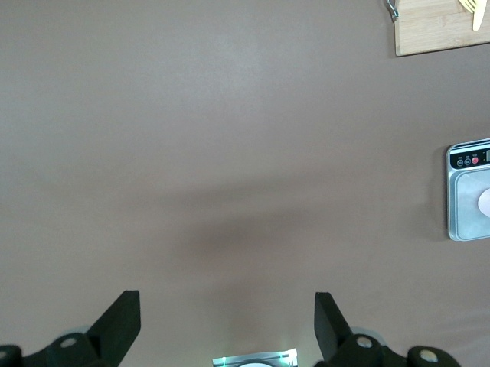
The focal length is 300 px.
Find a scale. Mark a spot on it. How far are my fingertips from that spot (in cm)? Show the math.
Where the fingertips would meet: pixel (228, 298), depth ≈ 16.4 cm
Scale: pixel (468, 158), depth ≈ 56.8 cm
Forward = object depth − fingertip depth = 56.8 − 16.4 = 40.4 cm
Right of the fingertips ≈ 43.8 cm
Down from the fingertips ≈ -11.7 cm
Total distance = √(forward² + right² + down²) = √(40.4² + 43.8² + (-11.7)²) = 60.7 cm
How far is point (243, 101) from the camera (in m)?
0.549
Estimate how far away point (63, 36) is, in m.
0.514
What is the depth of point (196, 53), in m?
0.528
